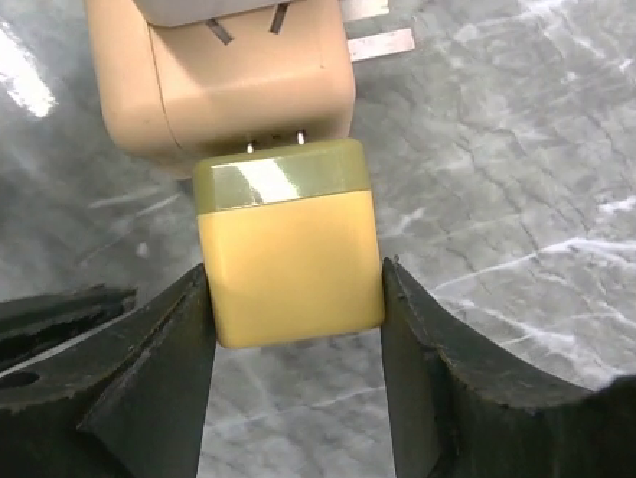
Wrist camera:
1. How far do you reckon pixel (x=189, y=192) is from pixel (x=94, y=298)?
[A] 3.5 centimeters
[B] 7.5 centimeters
[B] 7.5 centimeters
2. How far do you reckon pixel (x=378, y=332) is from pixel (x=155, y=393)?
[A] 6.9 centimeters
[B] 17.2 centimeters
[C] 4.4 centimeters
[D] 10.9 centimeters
[D] 10.9 centimeters
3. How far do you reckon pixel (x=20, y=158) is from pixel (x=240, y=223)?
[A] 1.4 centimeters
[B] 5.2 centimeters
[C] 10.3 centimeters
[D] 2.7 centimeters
[C] 10.3 centimeters
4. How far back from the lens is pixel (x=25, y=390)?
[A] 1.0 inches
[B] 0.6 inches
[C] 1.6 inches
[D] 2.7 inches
[D] 2.7 inches
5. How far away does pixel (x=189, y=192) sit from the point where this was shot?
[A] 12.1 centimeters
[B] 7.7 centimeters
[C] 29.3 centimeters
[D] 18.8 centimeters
[D] 18.8 centimeters
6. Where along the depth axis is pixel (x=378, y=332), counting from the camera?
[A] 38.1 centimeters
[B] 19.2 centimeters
[B] 19.2 centimeters
